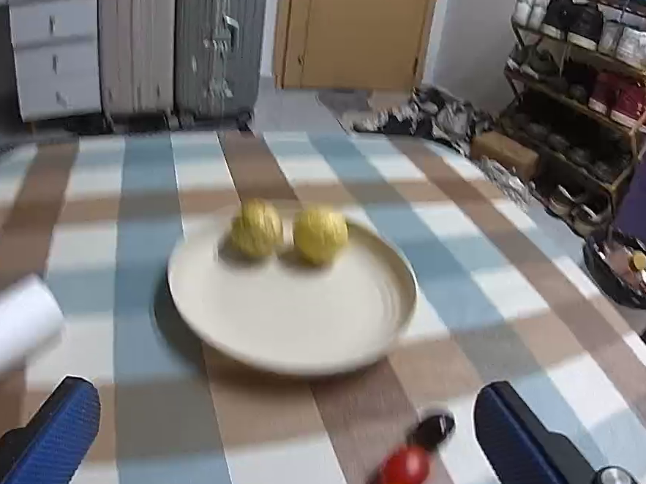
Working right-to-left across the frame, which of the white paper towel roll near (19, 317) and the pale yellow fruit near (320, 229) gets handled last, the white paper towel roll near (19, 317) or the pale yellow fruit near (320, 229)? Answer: The white paper towel roll.
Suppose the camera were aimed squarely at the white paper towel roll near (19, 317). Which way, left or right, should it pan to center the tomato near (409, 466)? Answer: Right.
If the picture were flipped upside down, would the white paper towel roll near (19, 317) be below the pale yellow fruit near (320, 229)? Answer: No.
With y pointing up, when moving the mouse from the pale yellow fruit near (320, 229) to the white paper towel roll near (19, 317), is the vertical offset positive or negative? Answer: Negative.
